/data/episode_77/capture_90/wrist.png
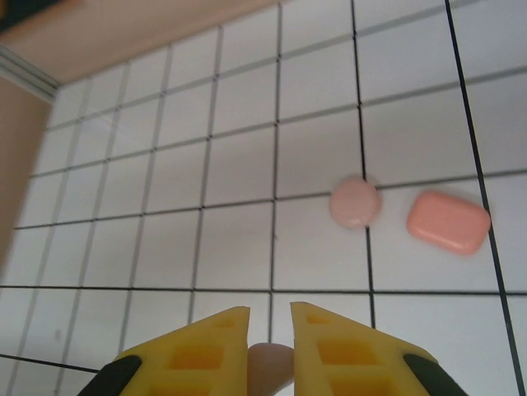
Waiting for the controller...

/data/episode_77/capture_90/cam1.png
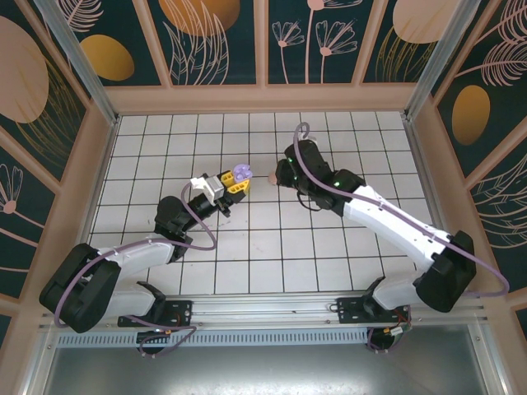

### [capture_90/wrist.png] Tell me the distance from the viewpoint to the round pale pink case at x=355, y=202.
~0.308 m

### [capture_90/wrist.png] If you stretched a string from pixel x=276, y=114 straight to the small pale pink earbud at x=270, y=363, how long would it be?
~0.352 m

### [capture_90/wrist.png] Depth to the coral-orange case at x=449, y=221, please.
~0.267 m

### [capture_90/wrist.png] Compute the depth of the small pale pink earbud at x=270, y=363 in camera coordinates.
~0.090 m

